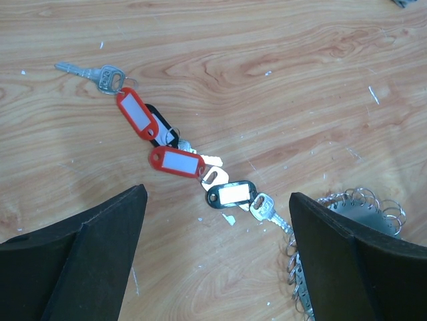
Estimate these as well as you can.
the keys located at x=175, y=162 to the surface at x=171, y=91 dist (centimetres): 6.8
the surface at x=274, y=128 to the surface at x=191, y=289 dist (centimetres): 17.4
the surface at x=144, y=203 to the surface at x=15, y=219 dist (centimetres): 11.2
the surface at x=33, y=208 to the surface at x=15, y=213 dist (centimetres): 1.1
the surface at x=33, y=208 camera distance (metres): 0.190
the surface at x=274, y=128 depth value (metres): 0.273
